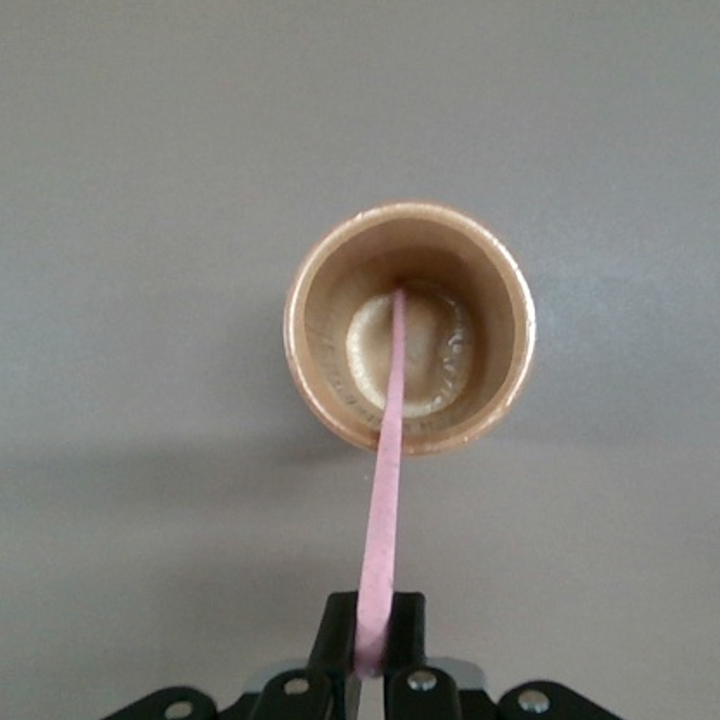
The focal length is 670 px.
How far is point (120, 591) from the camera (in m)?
0.337
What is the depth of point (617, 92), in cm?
33.6
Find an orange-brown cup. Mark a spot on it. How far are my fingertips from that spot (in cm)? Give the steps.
Where the fingertips would meet: pixel (375, 630), depth ≈ 16.4 cm
Orange-brown cup: pixel (437, 246), depth ≈ 24.3 cm
Forward = object depth − fingertip depth = 24.3 − 16.4 = 7.9 cm
Right of the fingertips ≈ 1.7 cm
Down from the fingertips ≈ -11.1 cm
Distance = √(forward² + right² + down²) = √(7.9² + 1.7² + (-11.1)²) = 13.7 cm
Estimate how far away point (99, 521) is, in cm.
33.7
